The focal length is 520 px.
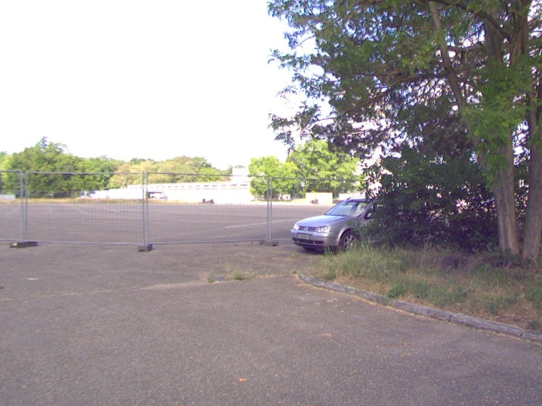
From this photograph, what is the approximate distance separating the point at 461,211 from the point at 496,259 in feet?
4.13

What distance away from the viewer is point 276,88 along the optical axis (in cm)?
1091

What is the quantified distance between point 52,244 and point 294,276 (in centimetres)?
839

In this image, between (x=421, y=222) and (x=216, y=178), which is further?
(x=216, y=178)

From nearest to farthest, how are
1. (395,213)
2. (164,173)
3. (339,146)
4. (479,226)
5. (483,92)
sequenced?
(483,92), (479,226), (395,213), (164,173), (339,146)

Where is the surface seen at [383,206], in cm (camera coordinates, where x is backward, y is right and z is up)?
(-1090, 240, -7)

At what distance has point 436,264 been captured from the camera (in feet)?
29.4

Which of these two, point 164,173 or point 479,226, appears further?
point 164,173

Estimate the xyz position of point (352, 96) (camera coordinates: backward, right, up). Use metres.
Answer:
(-11.41, 1.81, 2.27)

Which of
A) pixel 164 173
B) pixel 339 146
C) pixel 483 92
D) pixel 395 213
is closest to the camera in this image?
pixel 483 92

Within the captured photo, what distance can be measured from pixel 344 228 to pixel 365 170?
3.01 metres

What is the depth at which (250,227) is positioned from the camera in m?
23.1

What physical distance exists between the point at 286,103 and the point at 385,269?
171 inches

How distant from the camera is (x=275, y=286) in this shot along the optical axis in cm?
877

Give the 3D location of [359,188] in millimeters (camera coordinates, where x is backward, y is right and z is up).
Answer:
(-10966, 1883, 294)

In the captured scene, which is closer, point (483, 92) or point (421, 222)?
point (483, 92)

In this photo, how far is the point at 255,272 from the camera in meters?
10.2

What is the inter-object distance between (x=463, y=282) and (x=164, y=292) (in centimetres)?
460

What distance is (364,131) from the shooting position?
1772 cm

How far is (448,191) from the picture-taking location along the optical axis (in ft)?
32.0

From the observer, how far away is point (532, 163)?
20550mm

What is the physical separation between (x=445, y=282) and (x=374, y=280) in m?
1.10

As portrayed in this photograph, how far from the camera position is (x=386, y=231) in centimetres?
1095
